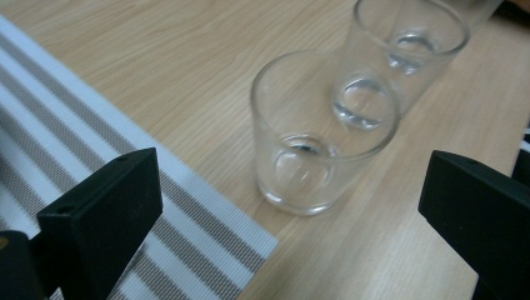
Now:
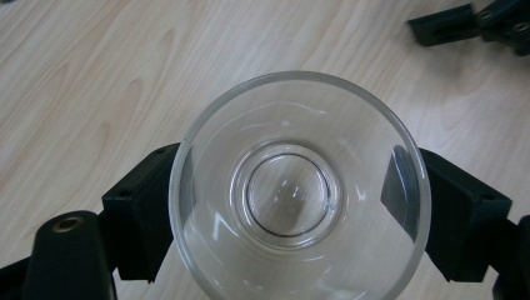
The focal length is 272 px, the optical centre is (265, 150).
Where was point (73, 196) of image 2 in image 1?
[184, 23]
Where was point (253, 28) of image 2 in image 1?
out of view
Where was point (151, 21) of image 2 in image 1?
out of view
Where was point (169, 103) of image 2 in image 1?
out of view
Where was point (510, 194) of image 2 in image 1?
[464, 59]
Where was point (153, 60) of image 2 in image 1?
out of view
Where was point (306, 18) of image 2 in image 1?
out of view
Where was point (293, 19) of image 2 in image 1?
out of view
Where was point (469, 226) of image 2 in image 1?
on the gripper
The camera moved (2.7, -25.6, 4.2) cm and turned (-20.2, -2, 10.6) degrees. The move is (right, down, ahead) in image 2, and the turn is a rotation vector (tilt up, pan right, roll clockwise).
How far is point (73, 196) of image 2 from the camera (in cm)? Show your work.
Match in image 1: (184, 23)
Lens distortion: small
Without the rotation = (184, 23) rotated by (20.2, 2, -10.6) degrees = (136, -97)
Shift in y = -97 − 196 = -293 px
Pixels from centre = -97 − 150 = -247 px
Depth = (focal length × move down − pixels from centre × move ahead) ÷ shift = (272 × (-25.6) − (-247) × 4.2) ÷ (-293) = (-6963.2 − (-1037.4)) ÷ (-293) = -5925.8 ÷ (-293) = 20.2 cm
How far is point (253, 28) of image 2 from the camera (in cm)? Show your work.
Match in image 1: out of view, so can't triangulate
Depth ≈ 21.9 cm
